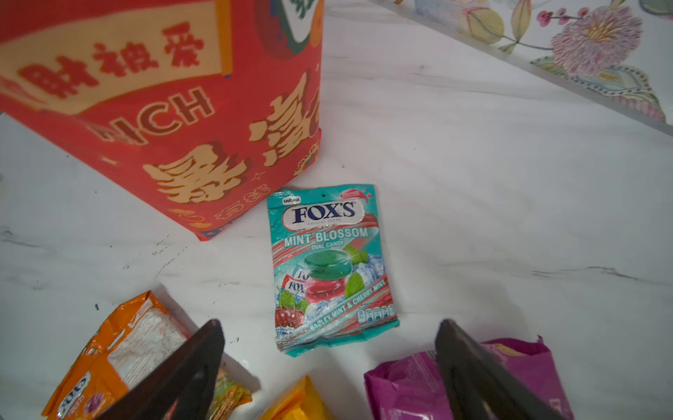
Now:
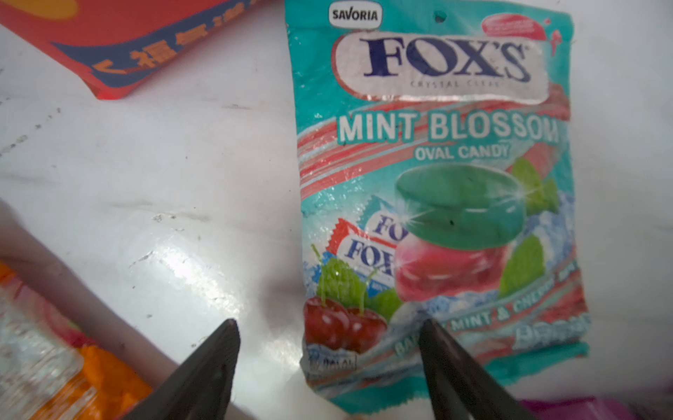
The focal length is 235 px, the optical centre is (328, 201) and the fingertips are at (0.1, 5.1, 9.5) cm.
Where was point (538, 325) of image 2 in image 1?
[367, 310]
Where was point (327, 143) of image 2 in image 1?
[281, 247]
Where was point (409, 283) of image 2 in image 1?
[310, 295]
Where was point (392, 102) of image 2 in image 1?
[302, 231]
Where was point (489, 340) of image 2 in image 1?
[347, 319]
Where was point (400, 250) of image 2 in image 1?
[306, 283]
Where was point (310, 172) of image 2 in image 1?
[275, 258]
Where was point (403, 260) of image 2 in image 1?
[307, 286]
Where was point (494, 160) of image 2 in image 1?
[338, 246]
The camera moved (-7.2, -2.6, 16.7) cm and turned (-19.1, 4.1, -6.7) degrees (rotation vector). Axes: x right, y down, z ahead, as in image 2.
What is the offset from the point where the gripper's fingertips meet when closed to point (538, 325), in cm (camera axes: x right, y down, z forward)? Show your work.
Same point in image 1: (367, 310)
Lens distortion: small
Without the rotation = (367, 310) rotated by (19.1, -4.1, 6.7) degrees = (340, 227)
Shift in x = 340 - 538 = -198 px
Pixels from centre = 340 - 328 = 12 px
Depth = (focal length * move right - pixels from centre * move ahead) / shift = (235 * (-7.2) - 12 * 16.7) / (-198) = (-1692 - 200.4) / (-198) = -1892.4 / (-198) = 9.6 cm
Right of the camera ~ 8.5 cm
Down from the camera ~ 4.7 cm
Offset = (right, down, depth) - fingertips = (8.5, 4.7, 9.6) - (0.1, 5.1, 9.5) = (8.4, -0.4, 0.1) cm
Between the fingers? no
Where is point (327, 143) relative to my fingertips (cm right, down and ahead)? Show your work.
Same point in image 1: (281, 247)
Lens distortion: small
Without the rotation = (281, 247) rotated by (19.1, -4.1, 6.7) degrees = (263, 161)
Shift in x = 263 - 327 = -64 px
Pixels from centre = 263 - 328 = -65 px
Depth = (focal length * move right - pixels from centre * move ahead) / shift = (235 * (-7.2) - (-65) * 16.7) / (-64) = (-1692 - (-1085.5)) / (-64) = -606.5 / (-64) = 9.5 cm
Right of the camera = (x - centre x) * depth / focal length = (327 - 328) * 9.5 / 235 = 0.0 cm
Down from the camera = (y - centre y) * depth / focal length = (143 - 201) * 9.5 / 235 = -2.3 cm
Offset = (right, down, depth) - fingertips = (0.0, -2.3, 9.5) - (0.1, 5.1, 9.5) = (-0.1, -7.4, 0.0) cm
Between the fingers? no
